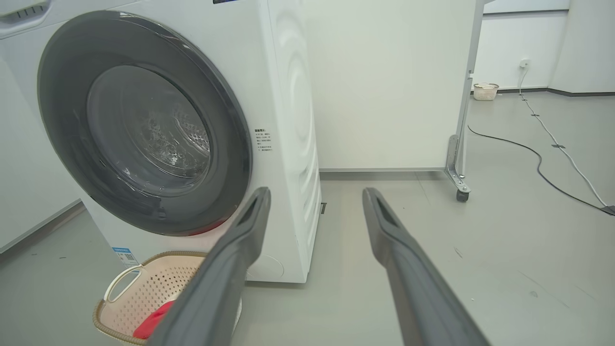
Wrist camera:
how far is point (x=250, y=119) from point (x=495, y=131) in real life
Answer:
Somewhere around 175.9 cm.
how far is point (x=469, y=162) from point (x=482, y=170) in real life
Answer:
Somewhere around 9.6 cm.
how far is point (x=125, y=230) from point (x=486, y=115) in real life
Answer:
Somewhere around 244.0 cm.
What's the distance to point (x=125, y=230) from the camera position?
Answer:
That's 64.5 cm.
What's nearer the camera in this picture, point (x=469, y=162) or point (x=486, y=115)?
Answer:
Point (x=469, y=162).
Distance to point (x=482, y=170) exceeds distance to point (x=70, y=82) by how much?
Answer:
The gap is 68.3 cm.
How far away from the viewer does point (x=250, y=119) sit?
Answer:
Its depth is about 43.9 cm.
